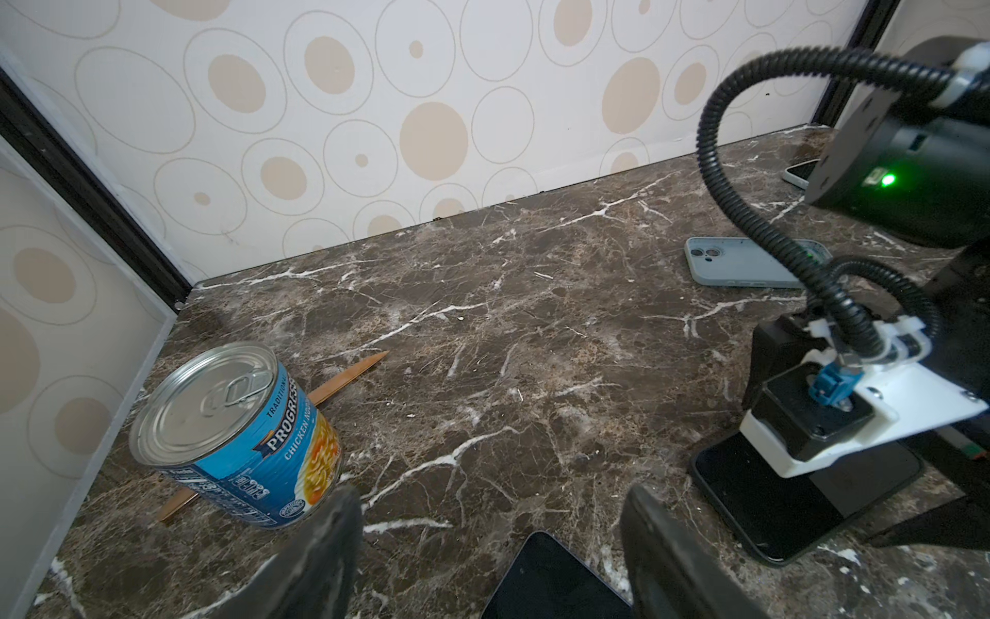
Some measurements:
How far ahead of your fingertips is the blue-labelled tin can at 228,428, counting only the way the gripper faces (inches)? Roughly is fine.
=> ~4 inches.
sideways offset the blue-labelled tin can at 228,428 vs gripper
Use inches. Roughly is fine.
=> Left by 6 inches.
